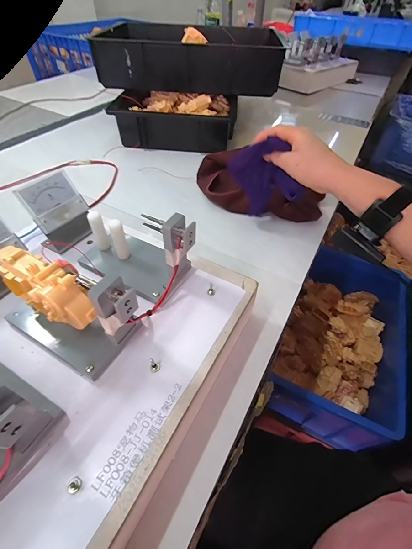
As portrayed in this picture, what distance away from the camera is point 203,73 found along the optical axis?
2.225 ft

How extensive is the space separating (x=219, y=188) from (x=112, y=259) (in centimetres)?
34.7

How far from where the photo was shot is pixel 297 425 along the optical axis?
2.448ft

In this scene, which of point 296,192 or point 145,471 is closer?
point 145,471

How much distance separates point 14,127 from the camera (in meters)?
0.778

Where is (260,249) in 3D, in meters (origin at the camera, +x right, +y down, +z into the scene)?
(0.094, -0.043, 0.464)

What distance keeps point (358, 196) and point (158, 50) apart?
615 mm

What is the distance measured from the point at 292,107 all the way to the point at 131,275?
40.84 inches

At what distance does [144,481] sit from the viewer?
19.4 cm

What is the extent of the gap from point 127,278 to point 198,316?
0.309ft

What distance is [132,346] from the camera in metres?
0.260

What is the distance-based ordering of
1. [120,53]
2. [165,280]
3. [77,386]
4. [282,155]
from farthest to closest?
[120,53]
[282,155]
[165,280]
[77,386]

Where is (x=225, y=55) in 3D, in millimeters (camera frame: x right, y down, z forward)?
(47, -527, 643)

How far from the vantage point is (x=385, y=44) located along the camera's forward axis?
4.401 ft

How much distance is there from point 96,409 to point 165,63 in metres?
0.776

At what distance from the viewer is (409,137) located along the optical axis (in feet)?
3.814

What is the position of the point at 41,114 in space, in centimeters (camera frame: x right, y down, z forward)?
(-51.8, -50.2, 84.3)

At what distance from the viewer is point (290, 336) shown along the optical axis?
2.692 feet

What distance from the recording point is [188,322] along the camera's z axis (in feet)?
0.929

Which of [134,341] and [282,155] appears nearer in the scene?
[134,341]

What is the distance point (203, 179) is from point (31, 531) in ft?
1.869

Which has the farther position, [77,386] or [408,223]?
[408,223]

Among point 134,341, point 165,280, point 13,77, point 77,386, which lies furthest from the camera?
point 13,77
